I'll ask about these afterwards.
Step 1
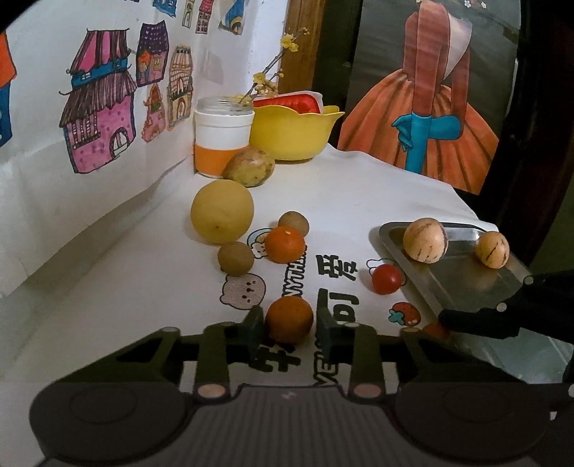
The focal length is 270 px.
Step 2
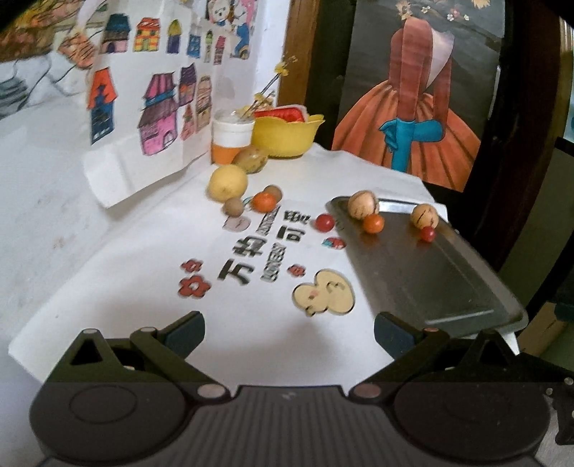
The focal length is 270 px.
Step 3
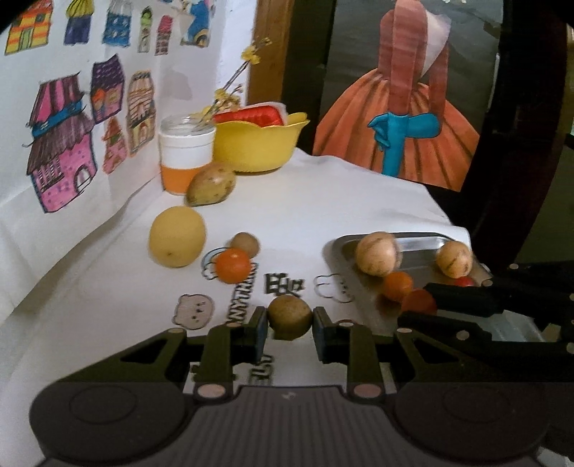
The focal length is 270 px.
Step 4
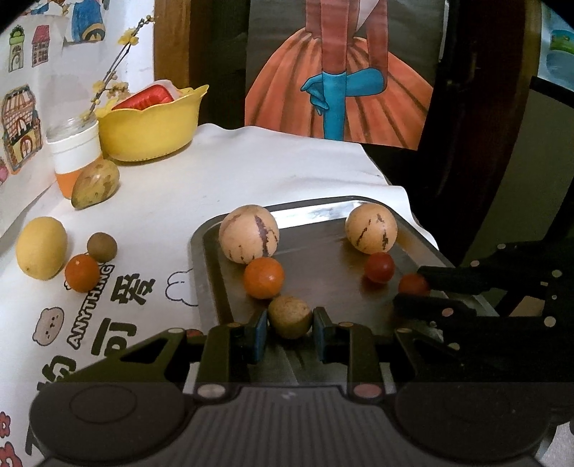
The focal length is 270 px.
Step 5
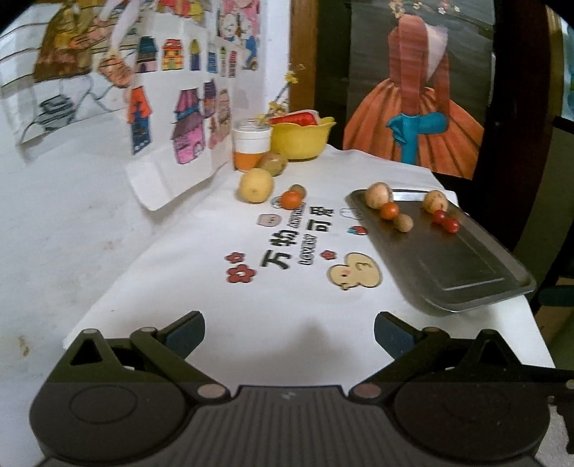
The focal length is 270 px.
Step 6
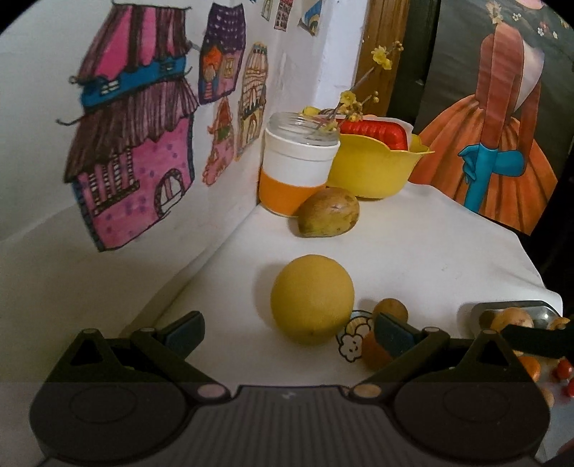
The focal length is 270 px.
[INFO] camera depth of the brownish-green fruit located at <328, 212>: 26 centimeters
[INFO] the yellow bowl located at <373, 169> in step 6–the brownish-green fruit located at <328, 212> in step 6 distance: 11 centimeters
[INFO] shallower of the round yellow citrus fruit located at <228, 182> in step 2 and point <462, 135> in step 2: the round yellow citrus fruit located at <228, 182> in step 2
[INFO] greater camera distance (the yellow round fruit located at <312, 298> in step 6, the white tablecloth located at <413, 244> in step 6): the white tablecloth
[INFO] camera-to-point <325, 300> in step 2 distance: 25 centimeters
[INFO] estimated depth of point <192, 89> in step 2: 34 centimeters
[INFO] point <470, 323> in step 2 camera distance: 23 centimeters
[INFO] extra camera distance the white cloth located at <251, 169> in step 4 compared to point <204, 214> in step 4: 9 centimeters
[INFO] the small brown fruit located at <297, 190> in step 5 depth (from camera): 43 centimeters
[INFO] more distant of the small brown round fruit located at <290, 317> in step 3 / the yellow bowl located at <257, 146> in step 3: the yellow bowl
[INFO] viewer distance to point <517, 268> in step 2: 68 centimeters
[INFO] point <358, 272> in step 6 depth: 25 centimeters
